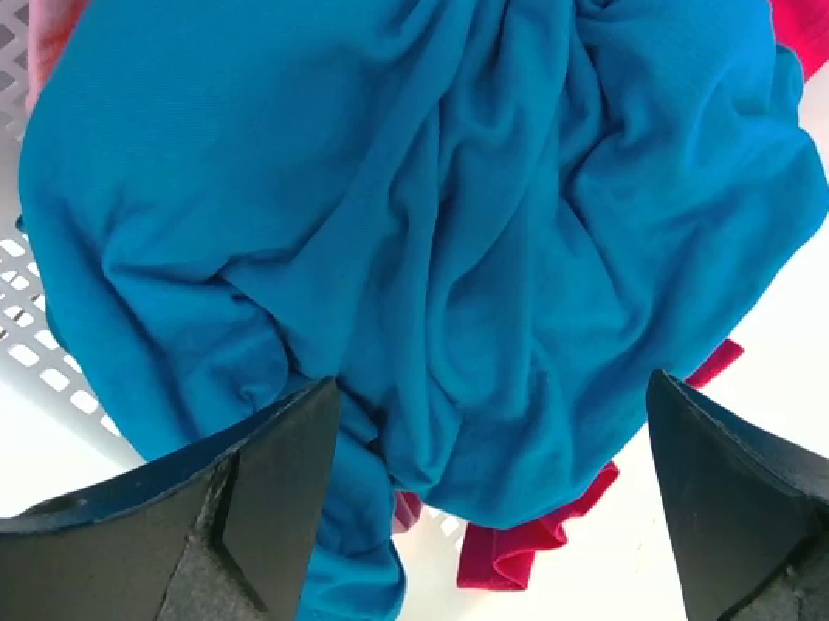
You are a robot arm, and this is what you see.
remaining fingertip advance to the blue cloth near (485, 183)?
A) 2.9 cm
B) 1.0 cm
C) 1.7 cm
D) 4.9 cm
D
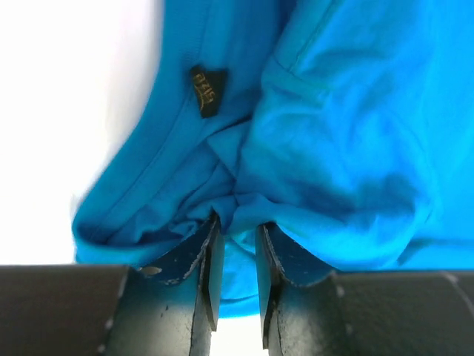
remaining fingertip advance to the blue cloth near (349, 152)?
1.5 cm
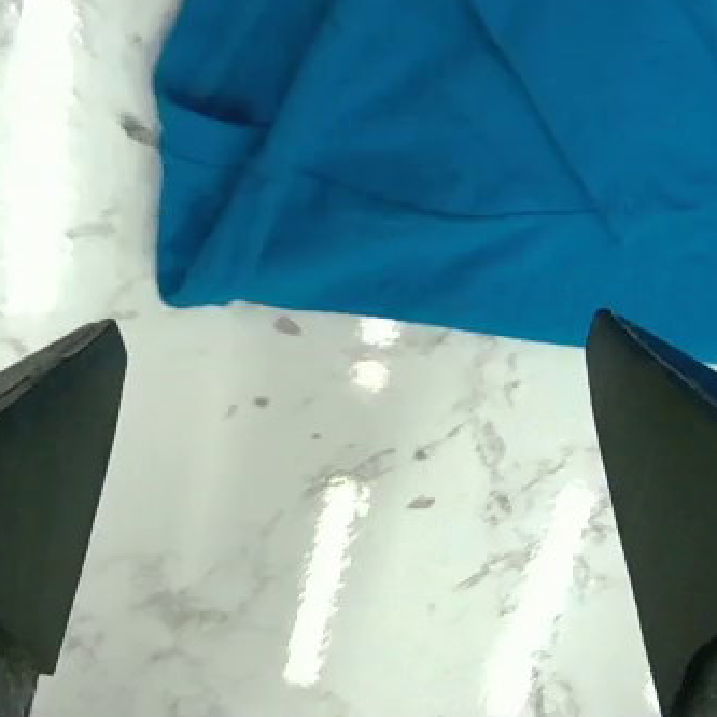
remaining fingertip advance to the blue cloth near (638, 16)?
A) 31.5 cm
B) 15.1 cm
B
